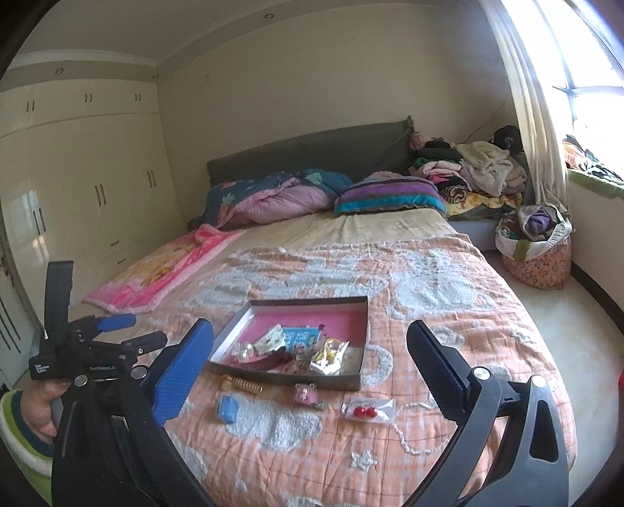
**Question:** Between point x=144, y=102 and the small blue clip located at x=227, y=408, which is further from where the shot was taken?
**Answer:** Point x=144, y=102 is further away.

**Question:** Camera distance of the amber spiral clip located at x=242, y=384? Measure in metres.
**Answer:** Roughly 0.367 m from the viewpoint.

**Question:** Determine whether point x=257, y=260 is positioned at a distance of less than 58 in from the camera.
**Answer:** yes

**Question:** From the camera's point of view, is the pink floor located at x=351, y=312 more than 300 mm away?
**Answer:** yes

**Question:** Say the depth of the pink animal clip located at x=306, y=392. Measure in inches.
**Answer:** Close to 12.7 in.

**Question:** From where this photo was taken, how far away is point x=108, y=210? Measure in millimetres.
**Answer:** Close to 1790 mm.

